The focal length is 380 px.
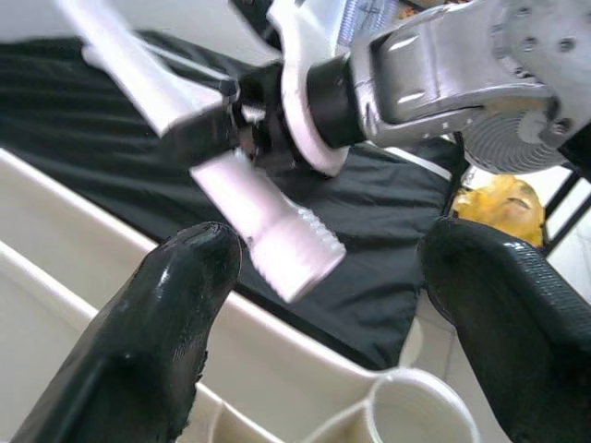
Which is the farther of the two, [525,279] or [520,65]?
[520,65]

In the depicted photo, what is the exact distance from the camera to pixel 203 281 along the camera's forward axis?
7.7 centimetres

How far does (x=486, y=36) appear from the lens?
0.145 m

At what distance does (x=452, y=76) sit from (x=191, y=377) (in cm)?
14.5

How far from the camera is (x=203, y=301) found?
77mm

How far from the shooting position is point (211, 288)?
8.3 centimetres

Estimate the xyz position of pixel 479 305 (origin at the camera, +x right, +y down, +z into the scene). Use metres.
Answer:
(0.036, 0.018, 0.074)

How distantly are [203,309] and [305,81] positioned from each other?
0.124m

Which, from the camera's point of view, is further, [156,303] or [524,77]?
[524,77]

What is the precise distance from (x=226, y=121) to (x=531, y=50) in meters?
0.128

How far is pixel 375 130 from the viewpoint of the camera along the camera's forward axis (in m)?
0.162

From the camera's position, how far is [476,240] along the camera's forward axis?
0.079m

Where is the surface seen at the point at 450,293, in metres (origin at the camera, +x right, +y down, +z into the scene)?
(0.035, 0.018, 0.086)

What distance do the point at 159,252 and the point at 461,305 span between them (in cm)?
6.5

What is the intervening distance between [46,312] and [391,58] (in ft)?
0.741

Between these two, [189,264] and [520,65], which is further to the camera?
[520,65]

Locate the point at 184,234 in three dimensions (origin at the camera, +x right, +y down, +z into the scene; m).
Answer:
(-0.026, 0.004, 0.085)

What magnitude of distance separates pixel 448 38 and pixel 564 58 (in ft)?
0.140

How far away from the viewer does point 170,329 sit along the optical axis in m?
0.061

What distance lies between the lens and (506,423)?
67mm

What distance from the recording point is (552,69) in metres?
0.139
